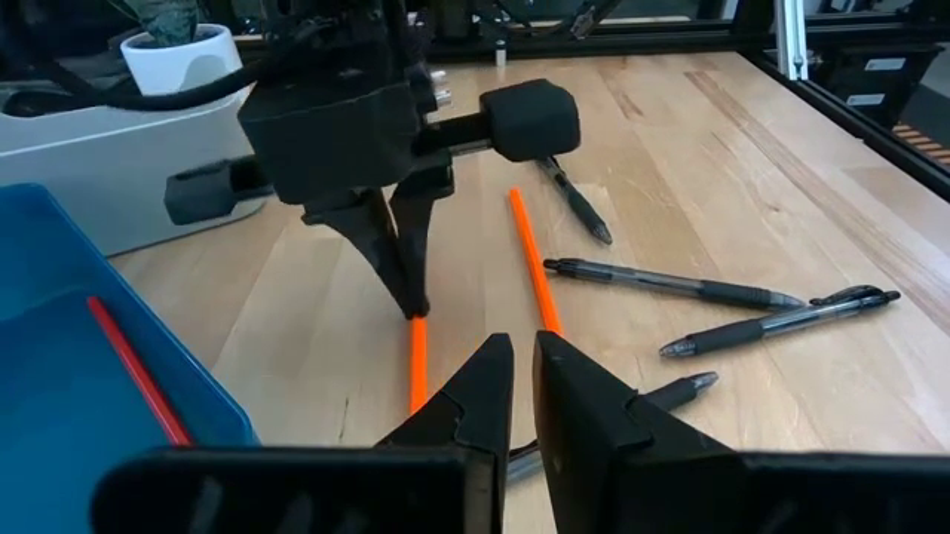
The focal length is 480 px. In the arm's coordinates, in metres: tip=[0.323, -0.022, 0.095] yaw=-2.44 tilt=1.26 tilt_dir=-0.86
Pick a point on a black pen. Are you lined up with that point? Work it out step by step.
Black pen: at (714, 291)
Spot straight below the gripper: below the picture
Gap right in the picture ≈ 0.115 m
Gap up in the picture ≈ 0.127 m
Picture right, in the arm's axes = (cos(yaw), sin(yaw)) = (cos(-2.44), sin(-2.44)) = (-0.764, -0.645)
Picture up, in the arm's axes = (-sin(yaw), cos(yaw)) = (0.645, -0.764)
Move = gap right · picture right + gap up · picture up = 0.115 · (-0.764, -0.645) + 0.127 · (0.645, -0.764) = (-0.006, -0.171) m
Target = tip + move = (0.323, -0.022) + (-0.006, -0.171) = (0.317, -0.193) m
Length of the move = √((-0.006)² + (-0.171)²) = 0.171 m
Lined up (within 0.02 m)? 0.171 ≥ 0.02, so no
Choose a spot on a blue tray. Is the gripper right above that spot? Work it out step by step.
Blue tray: at (77, 422)
Spot straight below the gripper: below the picture
Gap right in the picture ≈ -0.198 m
Gap up in the picture ≈ 0.055 m
Picture right, in the arm's axes = (cos(yaw), sin(yaw)) = (cos(-2.44), sin(-2.44)) = (-0.764, -0.645)
Picture up, in the arm's axes = (-sin(yaw), cos(yaw)) = (0.645, -0.764)
Move = gap right · picture right + gap up · picture up = -0.198 · (-0.764, -0.645) + 0.055 · (0.645, -0.764) = (0.187, 0.086) m
Target = tip + move = (0.323, -0.022) + (0.187, 0.086) = (0.510, 0.064) m
Length of the move = √(0.187² + 0.086²) = 0.206 m
Lined up (within 0.02 m)? 0.206 ≥ 0.02, so no
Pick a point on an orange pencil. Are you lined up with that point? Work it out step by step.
Orange pencil: at (532, 257)
Spot straight below the gripper: below the picture
Gap right in the picture ≈ 0.018 m
Gap up in the picture ≈ 0.163 m
Picture right, in the arm's axes = (cos(yaw), sin(yaw)) = (cos(-2.44), sin(-2.44)) = (-0.764, -0.645)
Picture up, in the arm's axes = (-sin(yaw), cos(yaw)) = (0.645, -0.764)
Move = gap right · picture right + gap up · picture up = 0.018 · (-0.764, -0.645) + 0.163 · (0.645, -0.764) = (0.091, -0.136) m
Target = tip + move = (0.323, -0.022) + (0.091, -0.136) = (0.414, -0.158) m
Length of the move = √(0.091² + (-0.136)²) = 0.164 m
Lined up (within 0.02 m)? 0.164 ≥ 0.02, so no
